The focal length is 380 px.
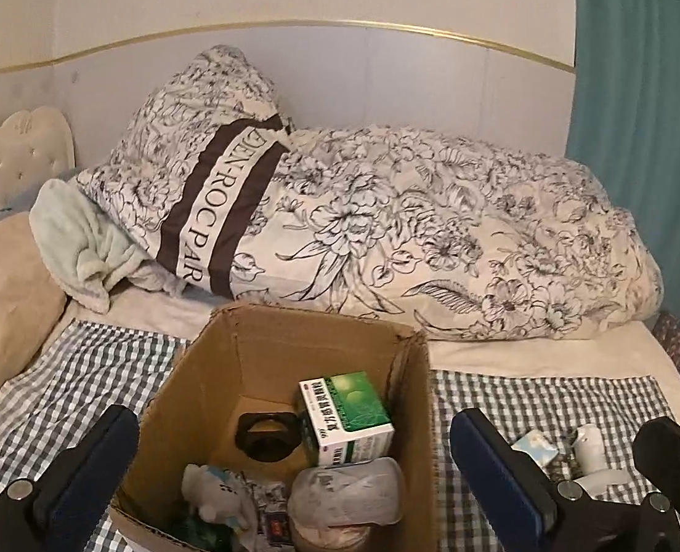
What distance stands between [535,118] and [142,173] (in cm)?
119.2

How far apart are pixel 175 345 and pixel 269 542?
0.36 m

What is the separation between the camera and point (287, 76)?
1.14m

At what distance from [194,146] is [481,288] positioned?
1.778 ft

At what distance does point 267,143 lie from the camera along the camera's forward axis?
2.180 ft

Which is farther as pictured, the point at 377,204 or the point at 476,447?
the point at 377,204

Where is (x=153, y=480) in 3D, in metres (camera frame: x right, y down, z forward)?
(-0.152, 0.171, 0.256)

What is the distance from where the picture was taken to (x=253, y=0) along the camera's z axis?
3.345 feet

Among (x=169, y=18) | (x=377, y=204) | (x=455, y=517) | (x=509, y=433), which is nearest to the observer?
(x=455, y=517)

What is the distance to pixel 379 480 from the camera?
28.9 cm

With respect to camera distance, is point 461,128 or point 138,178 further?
point 461,128

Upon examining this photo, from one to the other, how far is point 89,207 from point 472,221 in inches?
28.66

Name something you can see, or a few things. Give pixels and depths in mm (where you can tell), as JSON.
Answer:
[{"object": "grey-and-white checked woven cloth", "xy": [93, 367], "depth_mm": 474}, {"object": "floral cotton duvet", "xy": [462, 244], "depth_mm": 611}, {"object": "rolled duvet", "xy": [432, 237], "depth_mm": 601}, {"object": "green-and-white paper carton", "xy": [348, 416], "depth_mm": 362}, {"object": "open brown corrugated cardboard box", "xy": [210, 391], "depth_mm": 377}, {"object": "crinkled clear plastic tub", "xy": [348, 493]}]

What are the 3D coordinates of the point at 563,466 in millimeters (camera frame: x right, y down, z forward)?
(306, 241, 394)

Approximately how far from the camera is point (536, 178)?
78.5 cm

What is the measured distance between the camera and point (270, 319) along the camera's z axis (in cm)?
40.9

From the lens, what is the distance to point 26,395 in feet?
1.27

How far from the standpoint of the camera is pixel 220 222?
0.55m
